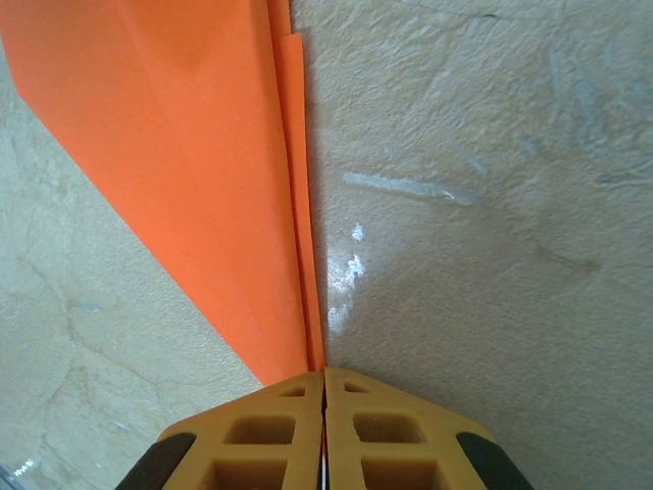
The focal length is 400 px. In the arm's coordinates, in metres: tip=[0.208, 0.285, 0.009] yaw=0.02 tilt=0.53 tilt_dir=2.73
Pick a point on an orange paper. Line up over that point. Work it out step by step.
Orange paper: pixel (157, 92)
Spot straight below the gripper: (327, 386)
Offset right in the picture ~ -0.043 m
Offset up in the picture ~ 0.067 m
Picture right, in the arm's axes = (cos(yaw), sin(yaw)) = (cos(0.02), sin(0.02)) = (1.000, 0.020)
Picture up, in the arm's axes = (-sin(yaw), cos(yaw)) = (-0.020, 1.000)
Move = offset right * picture right + offset up * picture up = -0.043 * (1.000, 0.020) + 0.067 * (-0.020, 1.000) = (-0.044, 0.066) m
Goal = tip + move = (0.208, 0.285) + (-0.044, 0.066) = (0.164, 0.351) m
Length of the move = sqrt((-0.044)**2 + 0.066**2) = 0.079 m
Lined up before the move (within 0.02 m)? 0.079 >= 0.02, so no
